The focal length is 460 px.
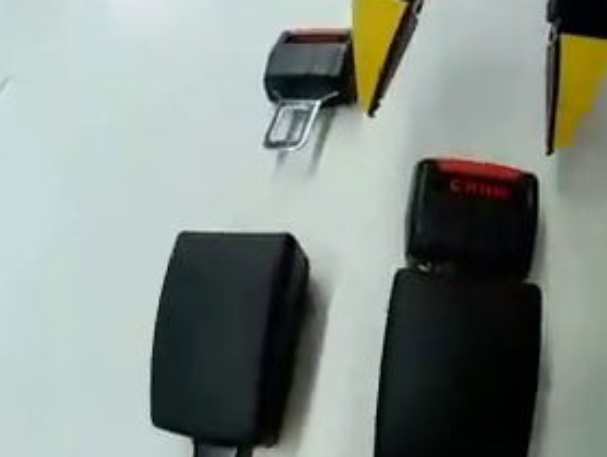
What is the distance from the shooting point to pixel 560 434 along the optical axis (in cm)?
13.6

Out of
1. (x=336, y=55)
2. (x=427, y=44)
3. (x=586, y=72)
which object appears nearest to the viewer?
(x=586, y=72)

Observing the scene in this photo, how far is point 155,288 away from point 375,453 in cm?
12.5

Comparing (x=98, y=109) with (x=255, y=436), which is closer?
(x=255, y=436)

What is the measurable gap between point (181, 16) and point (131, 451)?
311 millimetres

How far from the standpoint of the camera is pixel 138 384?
0.181m

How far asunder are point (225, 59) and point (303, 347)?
0.199 meters

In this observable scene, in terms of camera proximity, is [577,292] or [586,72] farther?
[577,292]

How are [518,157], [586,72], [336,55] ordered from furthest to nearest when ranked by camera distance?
[336,55], [518,157], [586,72]

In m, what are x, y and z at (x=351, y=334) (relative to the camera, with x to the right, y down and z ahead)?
(0.018, 0.041, 0.174)

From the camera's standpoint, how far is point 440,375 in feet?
0.427

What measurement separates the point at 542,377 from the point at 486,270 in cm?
4.7

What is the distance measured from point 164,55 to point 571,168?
27.3 centimetres

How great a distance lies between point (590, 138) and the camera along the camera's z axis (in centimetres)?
20.4

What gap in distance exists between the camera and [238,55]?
0.287 metres

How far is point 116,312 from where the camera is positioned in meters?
0.202

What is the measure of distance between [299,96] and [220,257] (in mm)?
114

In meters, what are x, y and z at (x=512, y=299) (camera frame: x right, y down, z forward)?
(0.066, 0.022, 0.135)

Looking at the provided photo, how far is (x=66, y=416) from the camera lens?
180 millimetres

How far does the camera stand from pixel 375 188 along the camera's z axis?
20.9 cm

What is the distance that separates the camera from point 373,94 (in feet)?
0.586

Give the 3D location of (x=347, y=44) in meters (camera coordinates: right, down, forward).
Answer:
(0.019, -0.099, 0.233)

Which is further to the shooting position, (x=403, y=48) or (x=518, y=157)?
(x=518, y=157)
